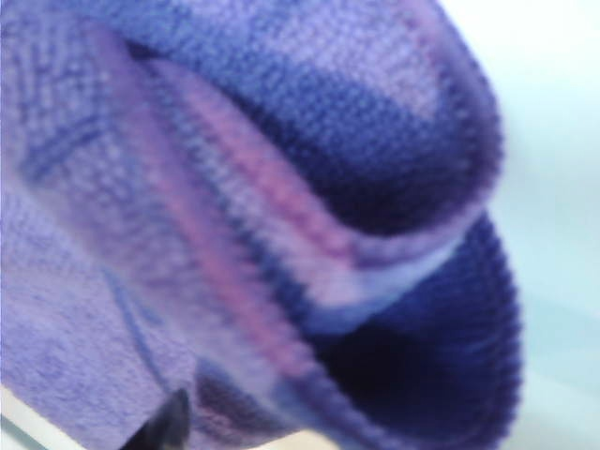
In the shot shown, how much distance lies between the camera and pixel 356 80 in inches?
2.60

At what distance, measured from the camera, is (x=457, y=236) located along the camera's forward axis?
7.0 centimetres

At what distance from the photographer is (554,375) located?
77 mm

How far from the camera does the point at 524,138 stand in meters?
0.061

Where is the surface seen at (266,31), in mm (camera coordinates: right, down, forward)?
(-6, -31, 68)

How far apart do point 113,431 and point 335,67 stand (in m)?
0.122

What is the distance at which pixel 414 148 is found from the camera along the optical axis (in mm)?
67

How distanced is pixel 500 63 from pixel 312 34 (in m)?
0.027

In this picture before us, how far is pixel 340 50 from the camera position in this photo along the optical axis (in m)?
0.065

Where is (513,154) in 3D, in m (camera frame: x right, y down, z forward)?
(0.031, -0.010, 0.063)

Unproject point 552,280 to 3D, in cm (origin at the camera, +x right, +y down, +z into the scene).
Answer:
(4.0, 0.9, 6.9)

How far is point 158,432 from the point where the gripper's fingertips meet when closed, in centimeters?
2.4

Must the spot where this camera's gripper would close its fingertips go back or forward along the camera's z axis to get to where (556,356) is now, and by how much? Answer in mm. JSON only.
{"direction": "back", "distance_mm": 21}

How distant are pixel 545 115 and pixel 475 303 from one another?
0.033 metres

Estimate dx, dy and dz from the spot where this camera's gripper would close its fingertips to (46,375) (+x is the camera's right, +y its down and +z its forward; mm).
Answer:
(-68, 8, 32)

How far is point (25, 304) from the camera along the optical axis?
11.9cm

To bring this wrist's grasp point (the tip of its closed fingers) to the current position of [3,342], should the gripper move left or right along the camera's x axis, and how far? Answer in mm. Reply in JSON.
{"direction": "left", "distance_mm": 81}

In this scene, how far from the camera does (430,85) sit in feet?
0.207

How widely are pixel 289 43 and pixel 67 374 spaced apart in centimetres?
11.4

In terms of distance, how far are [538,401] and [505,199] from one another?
0.042 m

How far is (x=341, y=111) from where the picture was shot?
0.226 ft
